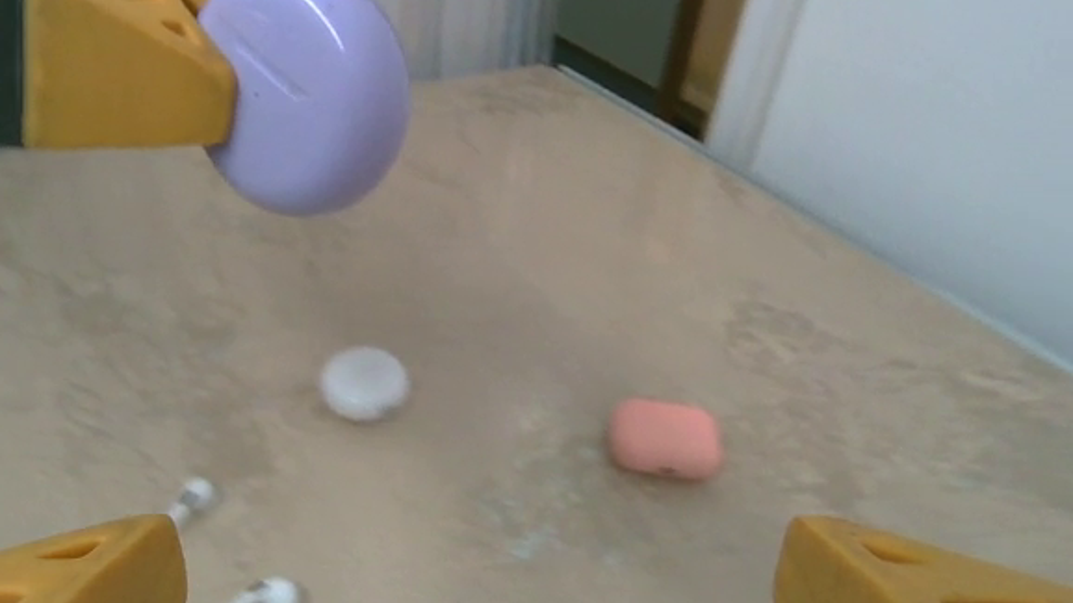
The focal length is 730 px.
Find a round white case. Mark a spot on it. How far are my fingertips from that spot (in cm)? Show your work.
Where the fingertips would meet: at (479, 550), depth ≈ 9.4 cm
Round white case: at (364, 383), depth ≈ 41.2 cm
Ahead = object depth − fingertip depth = 41.2 − 9.4 = 31.8 cm
Right of the fingertips ≈ -6.2 cm
Down from the fingertips ≈ 2.0 cm
Total distance = √(ahead² + right² + down²) = √(31.8² + (-6.2)² + 2.0²) = 32.5 cm
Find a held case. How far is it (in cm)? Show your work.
Location: (301, 84)
Edges: (236, 89), (408, 77)
Span in pixels = √((408 − 236)² + (89 − 77)²) = 172 px
True span ≈ 3.3 cm
Depth = focal length × true span / span in pixels = 730 × 3.3 / 172 = 14.0 cm
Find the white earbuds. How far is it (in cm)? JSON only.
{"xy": [192, 494], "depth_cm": 35.5}
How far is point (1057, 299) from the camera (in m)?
0.575
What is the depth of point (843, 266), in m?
0.581
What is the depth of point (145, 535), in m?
0.086
